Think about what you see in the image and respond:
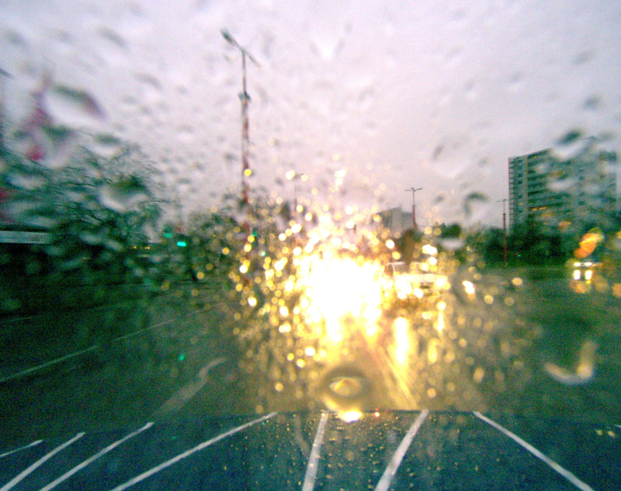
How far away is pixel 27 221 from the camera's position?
12.6 meters

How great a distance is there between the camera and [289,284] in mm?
21593

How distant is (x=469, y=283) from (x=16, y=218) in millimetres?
22934

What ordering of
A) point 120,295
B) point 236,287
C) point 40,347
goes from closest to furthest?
point 40,347 < point 120,295 < point 236,287

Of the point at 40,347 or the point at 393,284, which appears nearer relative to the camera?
the point at 40,347

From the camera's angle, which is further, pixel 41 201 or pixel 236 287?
pixel 236 287

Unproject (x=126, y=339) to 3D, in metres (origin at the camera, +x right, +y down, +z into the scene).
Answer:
(-4.13, 2.13, 6.78)

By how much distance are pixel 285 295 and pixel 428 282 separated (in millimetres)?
6821

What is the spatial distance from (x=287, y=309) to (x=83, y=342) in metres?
5.57

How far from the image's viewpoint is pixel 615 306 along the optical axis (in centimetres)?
887

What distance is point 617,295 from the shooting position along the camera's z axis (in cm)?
1116

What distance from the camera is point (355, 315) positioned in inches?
347

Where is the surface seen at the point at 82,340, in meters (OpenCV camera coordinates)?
(-5.16, 2.17, 6.88)

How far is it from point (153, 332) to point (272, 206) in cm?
3958

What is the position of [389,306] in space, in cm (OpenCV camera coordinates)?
(324, 247, 1153)

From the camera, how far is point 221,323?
832cm

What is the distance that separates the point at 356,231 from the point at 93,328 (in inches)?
1236

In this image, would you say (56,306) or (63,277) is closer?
(56,306)

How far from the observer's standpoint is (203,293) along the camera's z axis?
1705cm

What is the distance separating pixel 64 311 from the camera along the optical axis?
10943mm

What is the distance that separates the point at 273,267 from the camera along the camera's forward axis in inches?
1904

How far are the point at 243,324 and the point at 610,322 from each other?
9.36m

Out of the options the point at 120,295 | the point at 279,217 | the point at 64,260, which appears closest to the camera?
the point at 120,295
